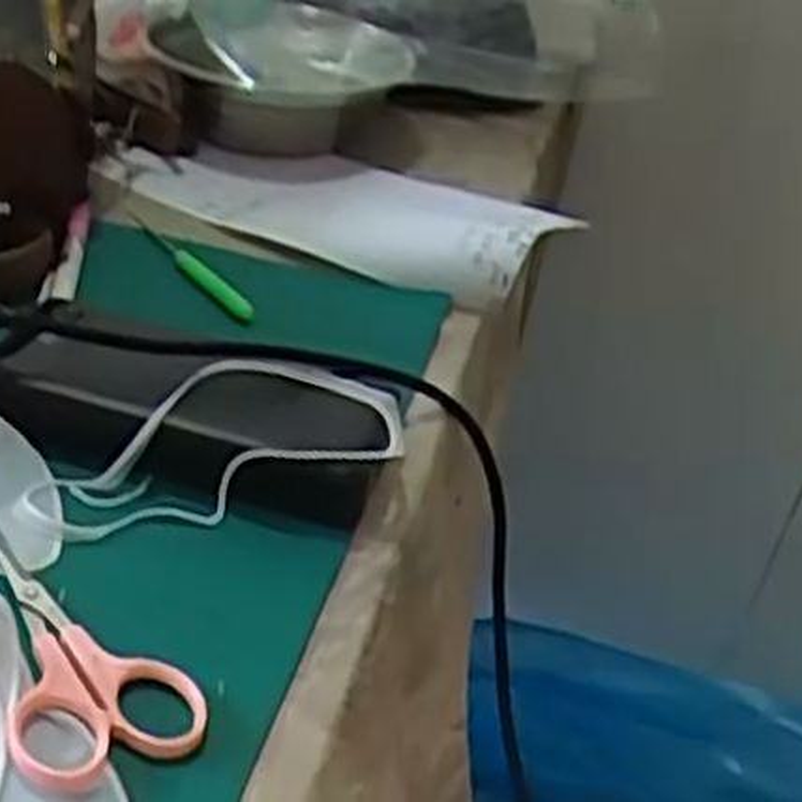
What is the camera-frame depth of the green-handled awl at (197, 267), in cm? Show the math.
Edge pixels: (130, 214), (253, 320)
Actual size parallel to the image plane ≈ 7.6 cm
Size in the image = sqrt((253 - 130)^2 + (320 - 214)^2) = 162 px
Focal length ≈ 1280 px
Depth = focal length * actual size / size in the image = 1280 * 7.6 / 162 = 60.0 cm
